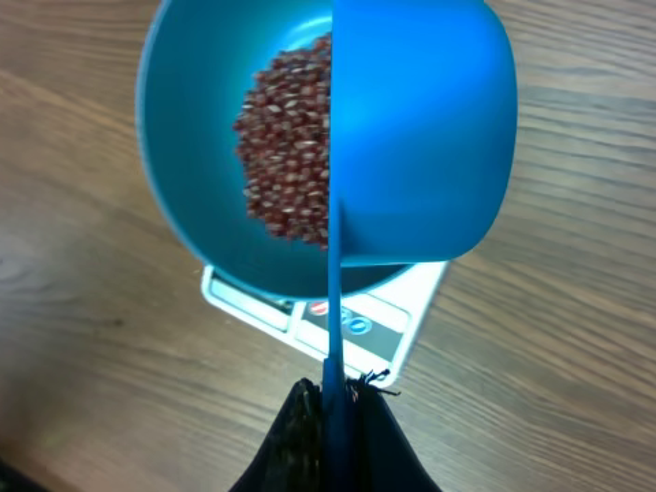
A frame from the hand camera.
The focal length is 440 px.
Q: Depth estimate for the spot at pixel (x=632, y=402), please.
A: 25.2 cm.
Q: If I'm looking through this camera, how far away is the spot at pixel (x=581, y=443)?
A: About 26.6 cm.
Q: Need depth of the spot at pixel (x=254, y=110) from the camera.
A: Roughly 25.8 cm from the viewpoint.
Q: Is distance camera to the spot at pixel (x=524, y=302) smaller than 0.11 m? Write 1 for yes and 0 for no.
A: 0
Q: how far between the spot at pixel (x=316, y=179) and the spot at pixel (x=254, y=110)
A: Around 5.9 cm, point to point.
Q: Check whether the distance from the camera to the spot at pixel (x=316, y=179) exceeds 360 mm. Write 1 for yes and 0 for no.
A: 0
